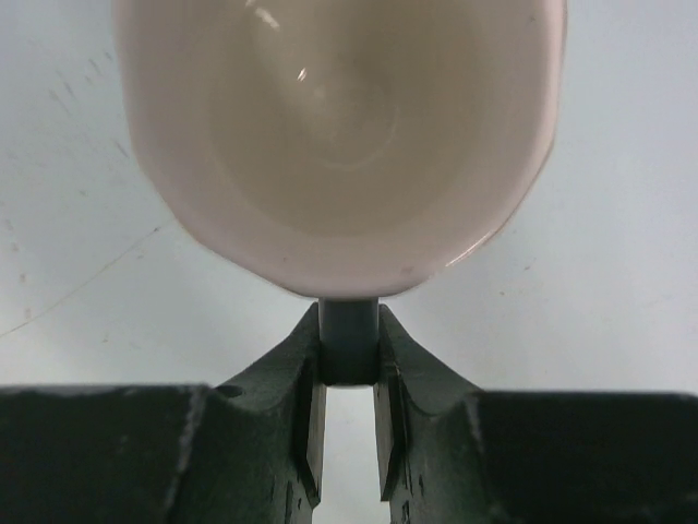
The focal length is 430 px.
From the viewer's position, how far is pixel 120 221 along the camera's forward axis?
0.197m

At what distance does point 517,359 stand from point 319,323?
16.9 cm

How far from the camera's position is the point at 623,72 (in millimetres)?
194

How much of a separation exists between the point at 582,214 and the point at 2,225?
0.915 ft

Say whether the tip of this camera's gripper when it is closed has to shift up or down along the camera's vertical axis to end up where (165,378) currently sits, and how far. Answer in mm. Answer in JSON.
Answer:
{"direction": "down", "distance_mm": 44}

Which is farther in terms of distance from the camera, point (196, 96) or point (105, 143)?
point (105, 143)

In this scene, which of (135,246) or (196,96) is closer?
(196,96)

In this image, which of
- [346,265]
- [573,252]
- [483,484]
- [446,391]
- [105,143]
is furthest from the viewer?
[573,252]

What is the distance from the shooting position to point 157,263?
206 mm

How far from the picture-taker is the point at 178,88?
0.095 m

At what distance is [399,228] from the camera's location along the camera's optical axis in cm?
10.4

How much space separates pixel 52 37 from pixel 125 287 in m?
0.110

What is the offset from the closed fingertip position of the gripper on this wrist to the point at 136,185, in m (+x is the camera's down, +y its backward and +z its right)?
(-0.053, -0.042, -0.097)

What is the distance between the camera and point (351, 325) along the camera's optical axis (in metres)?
0.115

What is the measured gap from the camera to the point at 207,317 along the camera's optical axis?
0.716ft

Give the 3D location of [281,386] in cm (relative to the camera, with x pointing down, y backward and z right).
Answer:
(2.2, -7.8, -1.3)

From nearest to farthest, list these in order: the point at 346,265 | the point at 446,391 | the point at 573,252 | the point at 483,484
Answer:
the point at 483,484, the point at 446,391, the point at 346,265, the point at 573,252

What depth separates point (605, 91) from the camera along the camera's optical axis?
0.196 m

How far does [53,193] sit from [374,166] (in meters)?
0.158

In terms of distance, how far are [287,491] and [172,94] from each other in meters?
0.083

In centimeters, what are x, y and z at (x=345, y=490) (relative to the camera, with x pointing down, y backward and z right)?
(14.5, -27.2, -0.6)

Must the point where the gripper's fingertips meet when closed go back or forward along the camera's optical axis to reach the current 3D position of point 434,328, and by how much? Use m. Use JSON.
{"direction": "forward", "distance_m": 0.084}

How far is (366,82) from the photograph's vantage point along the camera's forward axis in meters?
0.120

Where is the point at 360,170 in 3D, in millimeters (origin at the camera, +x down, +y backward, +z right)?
(-26, -118, 2)

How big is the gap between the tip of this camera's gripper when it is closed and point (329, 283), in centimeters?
5.6

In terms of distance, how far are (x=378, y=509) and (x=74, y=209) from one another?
0.832ft

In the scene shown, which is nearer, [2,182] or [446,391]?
[446,391]
